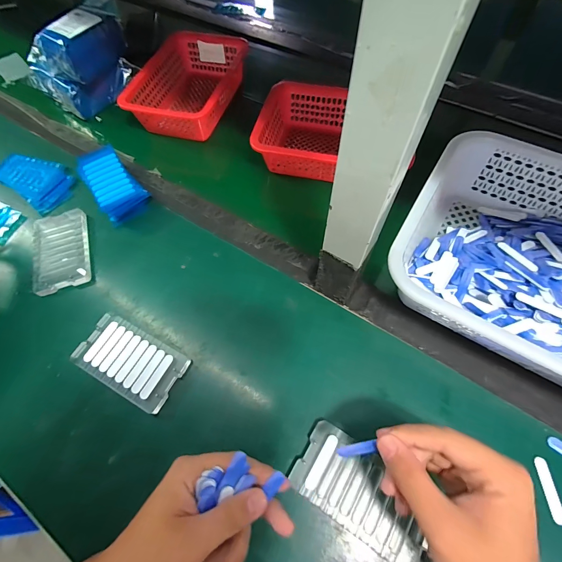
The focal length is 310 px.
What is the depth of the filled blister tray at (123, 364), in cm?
35.3
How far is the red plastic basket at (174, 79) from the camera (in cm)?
55.6
